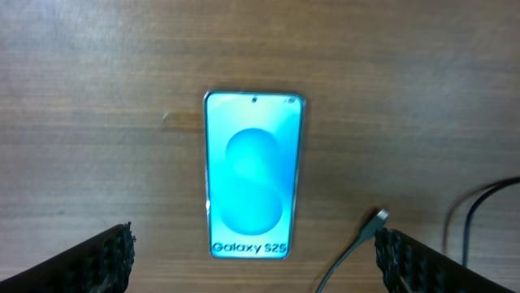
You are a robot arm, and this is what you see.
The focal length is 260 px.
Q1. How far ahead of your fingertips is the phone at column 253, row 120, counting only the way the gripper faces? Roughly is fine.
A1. 11 centimetres

